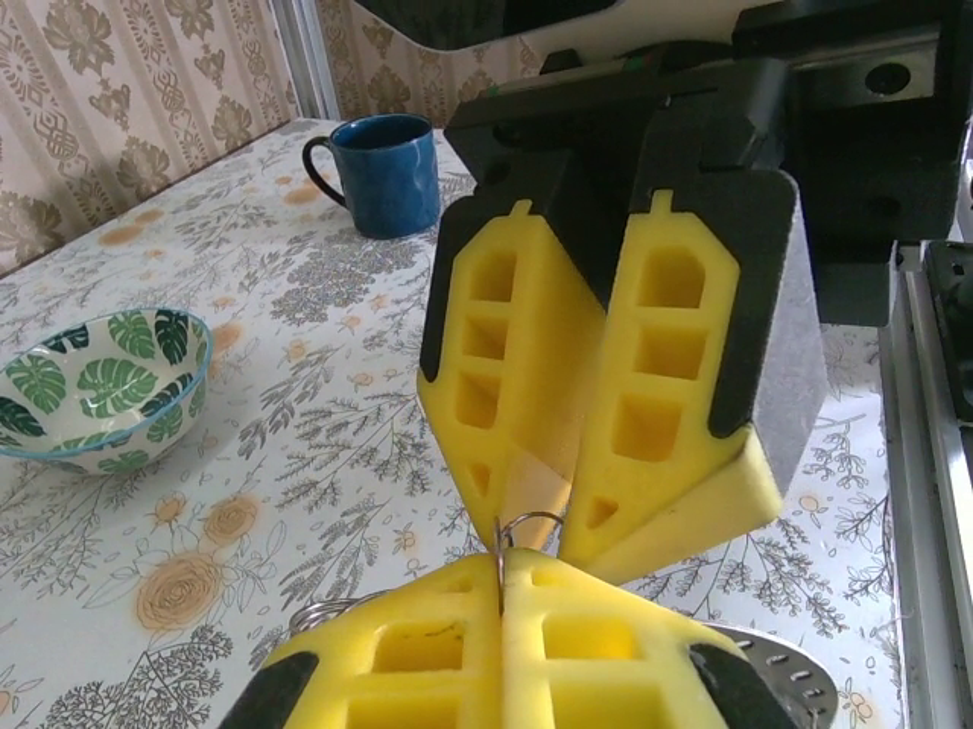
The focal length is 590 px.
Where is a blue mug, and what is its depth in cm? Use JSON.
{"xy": [383, 152], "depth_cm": 47.4}
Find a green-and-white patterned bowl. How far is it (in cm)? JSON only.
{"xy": [99, 398], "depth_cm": 36.9}
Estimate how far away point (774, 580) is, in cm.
26.7
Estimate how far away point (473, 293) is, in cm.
11.7
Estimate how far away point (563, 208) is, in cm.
11.4
